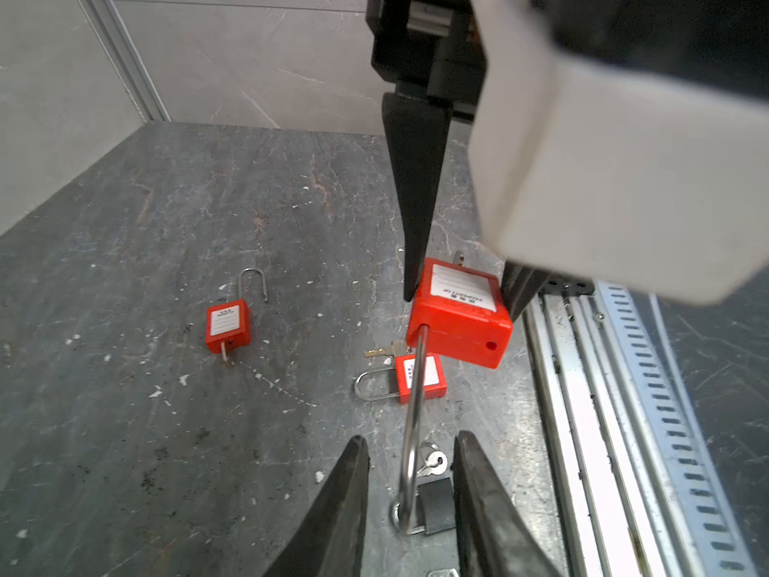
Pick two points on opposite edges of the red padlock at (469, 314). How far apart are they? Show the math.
Actual span ~ 3.8 cm
Edges: (413, 300), (512, 326)
Apparent span = sqrt((512 - 413)**2 + (326 - 300)**2) = 102 px
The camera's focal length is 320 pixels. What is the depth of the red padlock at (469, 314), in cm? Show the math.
Distance = focal length * actual span / apparent span = 320 * 3.8 / 102 = 11.9 cm
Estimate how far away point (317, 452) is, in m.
0.283
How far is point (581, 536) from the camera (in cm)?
25.0
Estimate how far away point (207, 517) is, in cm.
25.3
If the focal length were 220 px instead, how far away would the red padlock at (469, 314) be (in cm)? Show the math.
Distance = focal length * actual span / apparent span = 220 * 3.8 / 102 = 8.2 cm
